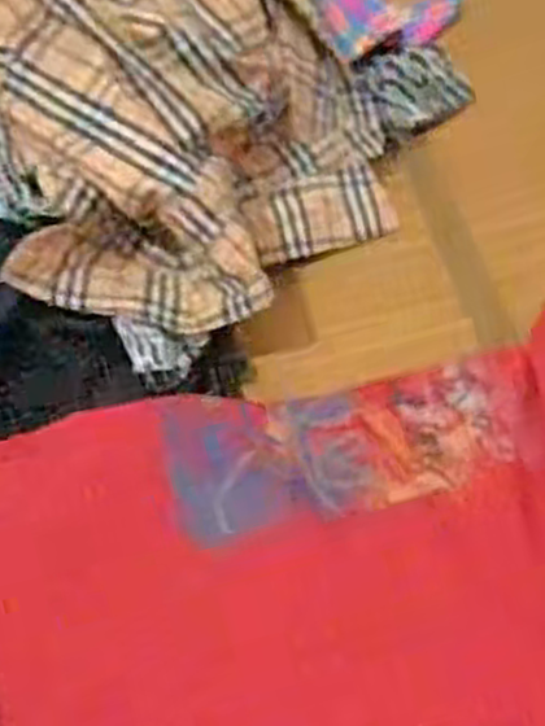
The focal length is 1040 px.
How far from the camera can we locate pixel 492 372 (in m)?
0.65

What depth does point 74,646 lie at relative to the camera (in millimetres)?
576

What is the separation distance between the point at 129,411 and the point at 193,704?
17.7cm

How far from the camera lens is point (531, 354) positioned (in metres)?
0.64

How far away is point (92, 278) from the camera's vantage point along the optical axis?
679 millimetres

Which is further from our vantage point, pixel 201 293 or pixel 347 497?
pixel 201 293

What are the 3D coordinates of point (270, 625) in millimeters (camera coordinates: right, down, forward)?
(-2, 153, 597)

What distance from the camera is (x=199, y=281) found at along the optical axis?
688mm

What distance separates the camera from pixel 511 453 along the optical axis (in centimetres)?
61.6

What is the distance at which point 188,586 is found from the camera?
23.57 inches

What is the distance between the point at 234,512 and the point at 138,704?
124 millimetres

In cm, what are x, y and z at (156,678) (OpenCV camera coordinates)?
(-6.7, 18.1, 58.4)

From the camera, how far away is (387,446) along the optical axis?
2.085 ft

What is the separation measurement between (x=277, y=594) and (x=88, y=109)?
0.31 metres

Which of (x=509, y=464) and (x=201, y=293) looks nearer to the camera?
(x=509, y=464)

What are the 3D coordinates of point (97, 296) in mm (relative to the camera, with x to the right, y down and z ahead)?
(-108, -40, 676)

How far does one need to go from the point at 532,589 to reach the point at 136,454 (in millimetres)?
244

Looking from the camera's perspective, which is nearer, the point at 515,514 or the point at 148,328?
the point at 515,514

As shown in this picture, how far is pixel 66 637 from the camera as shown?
0.58m

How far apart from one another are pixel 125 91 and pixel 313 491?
0.27 metres

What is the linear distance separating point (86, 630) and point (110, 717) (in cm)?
5.1
